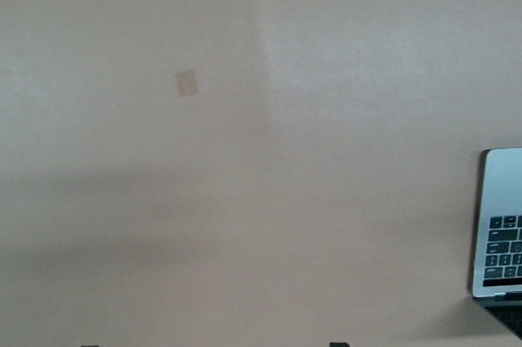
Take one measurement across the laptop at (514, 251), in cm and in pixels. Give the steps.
Real size ≈ 23.3 cm
Opposite edges: (514, 148), (514, 332)
Apparent size = 332 - 148 = 184 px
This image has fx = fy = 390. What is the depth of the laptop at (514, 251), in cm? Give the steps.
Distance from the camera = focal length × real size / apparent size = 390 × 23.3 / 184 = 49.4 cm
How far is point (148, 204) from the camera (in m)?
0.508
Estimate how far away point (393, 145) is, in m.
0.497
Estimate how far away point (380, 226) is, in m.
0.522
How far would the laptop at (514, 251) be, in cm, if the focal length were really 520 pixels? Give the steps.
Distance from the camera = focal length × real size / apparent size = 520 × 23.3 / 184 = 65.8 cm
